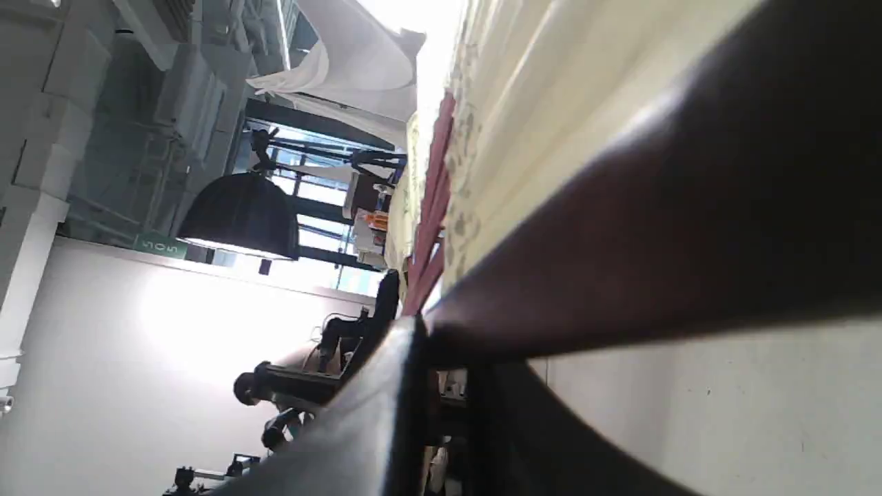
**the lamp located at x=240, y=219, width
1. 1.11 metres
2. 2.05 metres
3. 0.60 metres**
3. 0.60 metres

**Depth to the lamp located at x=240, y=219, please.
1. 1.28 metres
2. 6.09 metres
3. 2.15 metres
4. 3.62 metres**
4. 3.62 metres

